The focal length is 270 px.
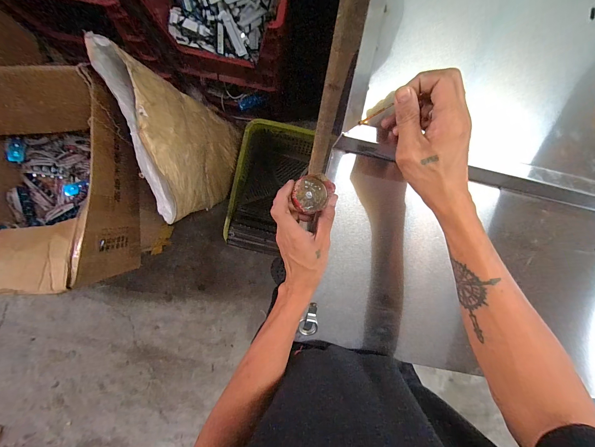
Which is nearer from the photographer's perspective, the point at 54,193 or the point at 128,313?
the point at 54,193

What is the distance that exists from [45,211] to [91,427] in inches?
40.47

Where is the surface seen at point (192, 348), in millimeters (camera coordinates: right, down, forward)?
(-498, 595, 1266)

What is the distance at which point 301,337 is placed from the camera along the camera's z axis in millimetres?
458

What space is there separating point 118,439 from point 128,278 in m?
0.751

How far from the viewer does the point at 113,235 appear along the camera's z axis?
81.3 centimetres

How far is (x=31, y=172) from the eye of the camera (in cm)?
91.3

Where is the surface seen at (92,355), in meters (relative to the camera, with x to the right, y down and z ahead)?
(-0.945, 0.605, 1.226)

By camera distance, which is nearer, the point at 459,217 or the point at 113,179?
the point at 459,217

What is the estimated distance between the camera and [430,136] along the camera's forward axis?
0.264 m

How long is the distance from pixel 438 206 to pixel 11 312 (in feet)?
5.673

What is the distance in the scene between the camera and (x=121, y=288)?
122.3 centimetres

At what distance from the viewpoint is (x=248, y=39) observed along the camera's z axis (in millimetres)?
879

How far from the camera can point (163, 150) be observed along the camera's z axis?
2.206ft

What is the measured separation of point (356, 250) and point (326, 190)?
0.112m

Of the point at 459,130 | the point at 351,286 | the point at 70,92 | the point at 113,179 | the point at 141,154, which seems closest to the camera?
the point at 459,130

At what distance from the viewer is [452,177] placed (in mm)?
271

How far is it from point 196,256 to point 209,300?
0.728ft

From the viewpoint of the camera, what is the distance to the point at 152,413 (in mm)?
1254

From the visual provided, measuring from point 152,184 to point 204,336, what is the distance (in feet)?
2.905

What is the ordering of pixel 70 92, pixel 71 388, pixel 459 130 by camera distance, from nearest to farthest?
pixel 459 130 → pixel 70 92 → pixel 71 388

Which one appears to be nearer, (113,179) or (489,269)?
(489,269)

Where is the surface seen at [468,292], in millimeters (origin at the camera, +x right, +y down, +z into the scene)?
(189, 76, 295)
